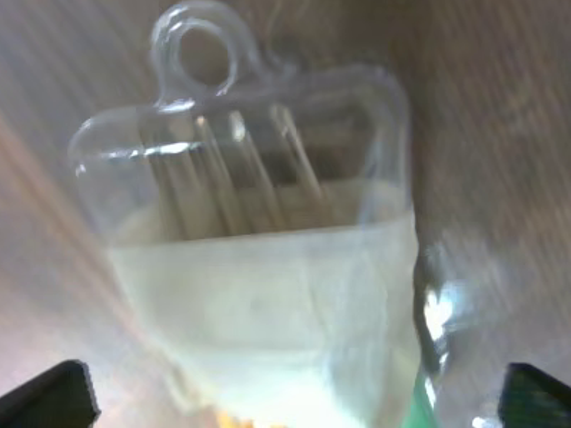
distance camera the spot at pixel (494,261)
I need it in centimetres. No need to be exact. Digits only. 12
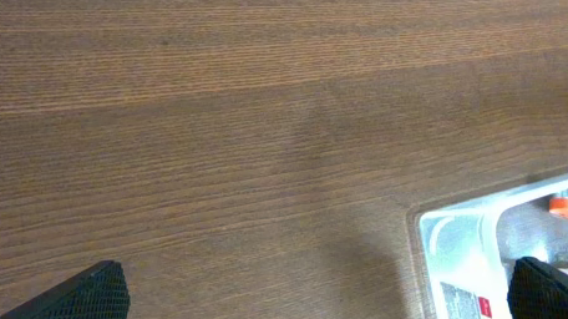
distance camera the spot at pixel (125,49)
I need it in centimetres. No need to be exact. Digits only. 29
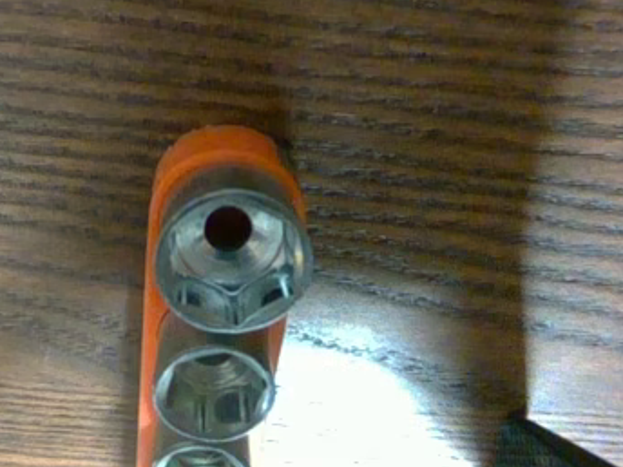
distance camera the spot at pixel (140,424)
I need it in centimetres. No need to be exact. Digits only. 8
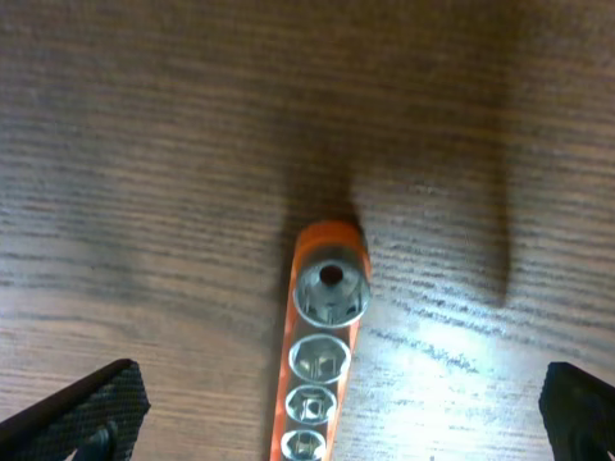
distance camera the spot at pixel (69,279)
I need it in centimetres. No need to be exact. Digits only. 11
